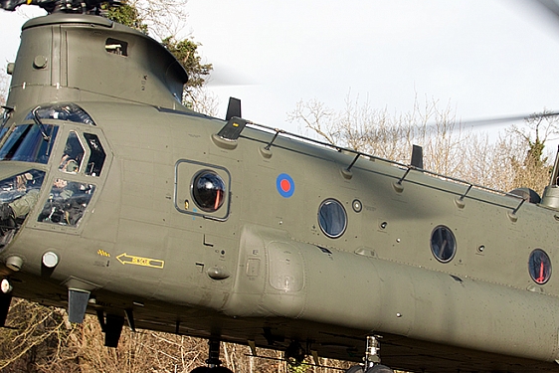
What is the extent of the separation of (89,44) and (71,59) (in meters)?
0.28

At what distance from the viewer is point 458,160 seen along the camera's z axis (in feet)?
110

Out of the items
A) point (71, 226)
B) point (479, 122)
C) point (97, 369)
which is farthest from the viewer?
point (97, 369)

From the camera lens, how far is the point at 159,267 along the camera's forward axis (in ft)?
33.5

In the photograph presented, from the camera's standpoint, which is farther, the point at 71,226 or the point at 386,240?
the point at 386,240

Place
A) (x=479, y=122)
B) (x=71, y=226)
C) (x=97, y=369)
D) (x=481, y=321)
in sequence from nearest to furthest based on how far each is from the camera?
(x=71, y=226) → (x=481, y=321) → (x=479, y=122) → (x=97, y=369)

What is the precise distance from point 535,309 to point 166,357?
740 inches

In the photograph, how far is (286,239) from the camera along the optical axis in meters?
11.0

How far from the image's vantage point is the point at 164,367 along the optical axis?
29.6 m

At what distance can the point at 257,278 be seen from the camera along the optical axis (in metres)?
10.5

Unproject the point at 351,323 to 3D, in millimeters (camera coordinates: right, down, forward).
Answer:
(816, 1557, 10877)

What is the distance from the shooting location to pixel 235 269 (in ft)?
34.5

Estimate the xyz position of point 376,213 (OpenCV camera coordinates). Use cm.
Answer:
(121, 33, 1197)

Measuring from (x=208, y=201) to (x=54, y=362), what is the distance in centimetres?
2127

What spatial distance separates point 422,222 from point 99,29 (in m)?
4.58

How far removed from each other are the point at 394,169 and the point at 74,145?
4319mm

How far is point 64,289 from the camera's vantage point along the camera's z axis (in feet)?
33.3

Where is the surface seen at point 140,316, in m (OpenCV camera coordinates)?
(-1.60, 1.51, 11.23)

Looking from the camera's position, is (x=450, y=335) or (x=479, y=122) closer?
(x=450, y=335)

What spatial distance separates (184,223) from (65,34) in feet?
8.58

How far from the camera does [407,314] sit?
11238 mm

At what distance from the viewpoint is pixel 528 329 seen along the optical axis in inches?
489

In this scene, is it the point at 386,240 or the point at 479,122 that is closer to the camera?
the point at 386,240
